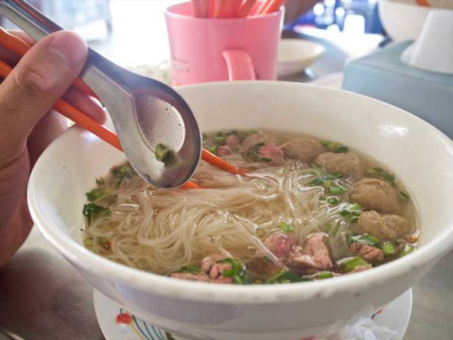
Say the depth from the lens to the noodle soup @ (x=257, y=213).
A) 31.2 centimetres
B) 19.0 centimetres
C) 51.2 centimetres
A
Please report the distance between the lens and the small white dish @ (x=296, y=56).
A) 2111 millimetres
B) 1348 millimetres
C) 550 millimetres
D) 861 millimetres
C
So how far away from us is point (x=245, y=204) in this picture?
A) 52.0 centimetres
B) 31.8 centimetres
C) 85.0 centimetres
B
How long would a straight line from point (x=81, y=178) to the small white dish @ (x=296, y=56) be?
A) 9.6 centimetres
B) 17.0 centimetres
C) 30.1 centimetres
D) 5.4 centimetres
C
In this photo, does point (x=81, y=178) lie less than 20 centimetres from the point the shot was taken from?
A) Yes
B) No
B
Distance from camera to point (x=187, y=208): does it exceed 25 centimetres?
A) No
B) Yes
B
